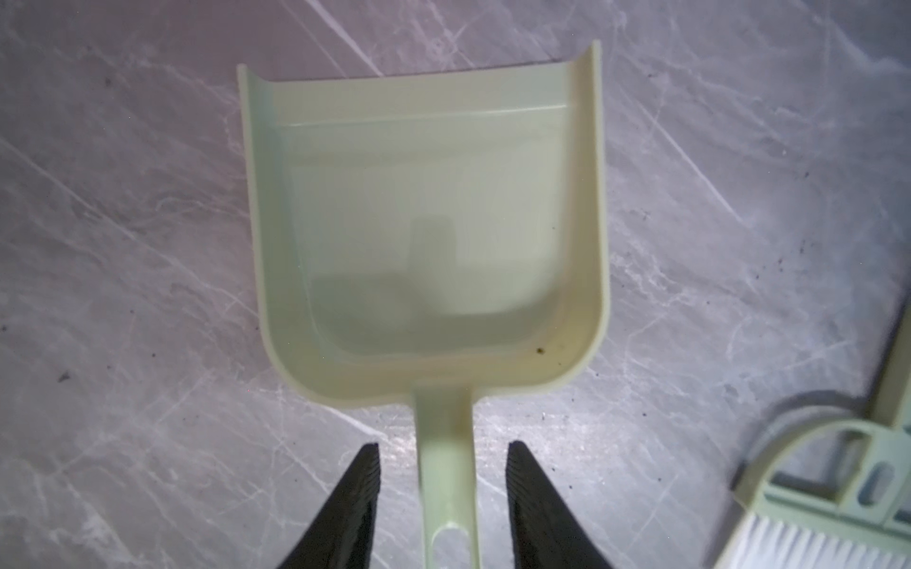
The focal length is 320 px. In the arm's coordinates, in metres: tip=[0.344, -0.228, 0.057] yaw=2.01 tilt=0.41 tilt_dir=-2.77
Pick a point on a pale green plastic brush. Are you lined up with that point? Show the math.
Pale green plastic brush: pixel (798, 530)
Spot straight below the gripper: (440, 438)
Error right in the picture ≈ 0.166 m
Error up in the picture ≈ -0.059 m
Picture right, in the arm's axes = (cos(yaw), sin(yaw)) = (cos(2.01), sin(2.01)) = (-0.425, 0.905)
Picture up, in the arm's axes = (-sin(yaw), cos(yaw)) = (-0.905, -0.425)
Move = error right × picture right + error up × picture up = 0.166 × (-0.425, 0.905) + (-0.059) × (-0.905, -0.425) = (-0.017, 0.175) m
Goal = tip + move = (0.344, -0.228) + (-0.017, 0.175) = (0.327, -0.053) m
Distance to move = √((-0.017)² + 0.175²) = 0.176 m
Lined up (within 0.02 m)? 0.176 ≥ 0.02, so no
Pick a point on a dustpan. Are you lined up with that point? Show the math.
Dustpan: pixel (428, 212)
Spot straight below the gripper: (440, 438)
Error right in the picture ≈ -0.004 m
Error up in the picture ≈ 0.075 m
Picture right, in the arm's axes = (cos(yaw), sin(yaw)) = (cos(2.01), sin(2.01)) = (-0.425, 0.905)
Picture up, in the arm's axes = (-sin(yaw), cos(yaw)) = (-0.905, -0.425)
Move = error right × picture right + error up × picture up = -0.004 × (-0.425, 0.905) + 0.075 × (-0.905, -0.425) = (-0.066, -0.035) m
Goal = tip + move = (0.344, -0.228) + (-0.066, -0.035) = (0.278, -0.263) m
Distance to move = √((-0.066)² + (-0.035)²) = 0.075 m
Lined up (within 0.02 m)? 0.075 ≥ 0.02, so no
